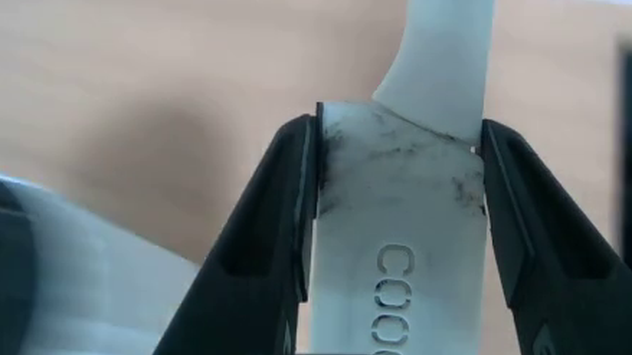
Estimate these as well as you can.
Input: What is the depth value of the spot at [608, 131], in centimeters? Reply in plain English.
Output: The spot at [608, 131] appears at a camera distance of 46.4 centimeters.
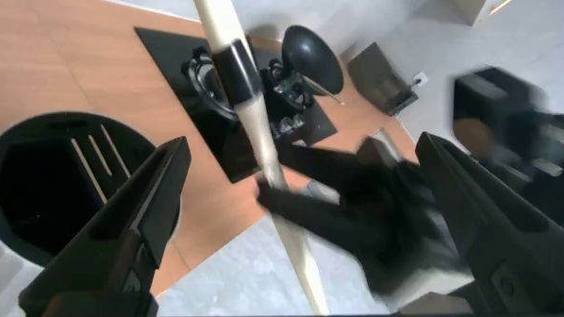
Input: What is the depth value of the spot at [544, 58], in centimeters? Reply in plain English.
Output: The spot at [544, 58] appears at a camera distance of 123.5 centimeters.
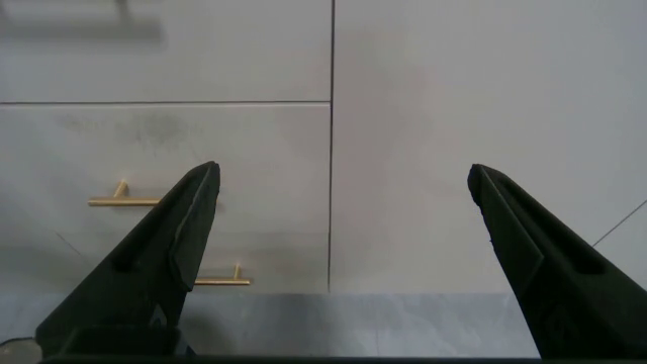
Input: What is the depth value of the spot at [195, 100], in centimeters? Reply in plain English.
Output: The spot at [195, 100] appears at a camera distance of 33.4 centimeters.
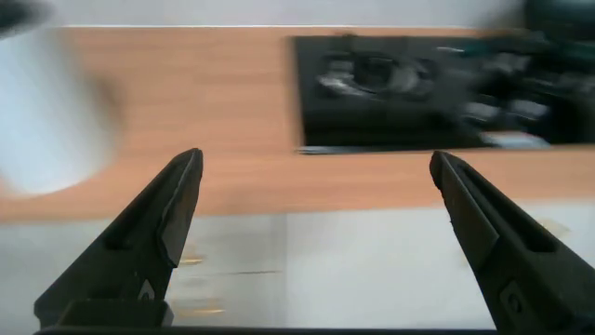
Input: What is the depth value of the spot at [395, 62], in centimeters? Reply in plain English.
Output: The spot at [395, 62] appears at a camera distance of 70.9 centimeters.
